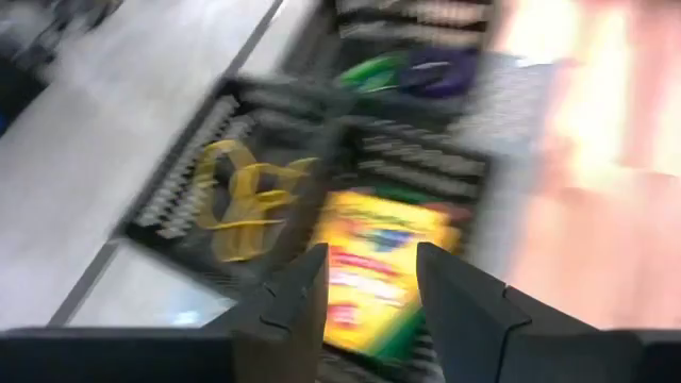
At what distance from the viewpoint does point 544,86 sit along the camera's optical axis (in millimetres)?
279

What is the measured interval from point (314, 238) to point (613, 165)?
0.355 meters

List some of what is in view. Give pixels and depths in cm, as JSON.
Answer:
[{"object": "yellow-and-green box", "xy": [375, 261], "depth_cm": 21.2}]

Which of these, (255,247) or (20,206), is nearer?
(255,247)

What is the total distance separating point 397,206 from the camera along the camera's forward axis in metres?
0.228

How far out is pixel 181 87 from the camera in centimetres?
178.5

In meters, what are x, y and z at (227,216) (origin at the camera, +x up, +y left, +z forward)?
(-0.018, 0.095, 0.282)

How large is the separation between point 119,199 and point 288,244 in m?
1.648

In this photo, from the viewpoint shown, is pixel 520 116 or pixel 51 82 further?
pixel 51 82

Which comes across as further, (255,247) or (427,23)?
(427,23)

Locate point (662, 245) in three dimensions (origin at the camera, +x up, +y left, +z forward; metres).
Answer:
(-0.049, -0.312, 0.334)

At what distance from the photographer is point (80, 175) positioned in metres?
1.656

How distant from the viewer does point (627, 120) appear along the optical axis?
1.295ft

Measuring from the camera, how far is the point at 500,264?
35.5 cm

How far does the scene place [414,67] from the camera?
0.287 m

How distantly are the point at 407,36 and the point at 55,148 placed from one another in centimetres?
213.7

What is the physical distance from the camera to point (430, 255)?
95 mm

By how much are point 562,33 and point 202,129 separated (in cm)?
48.3
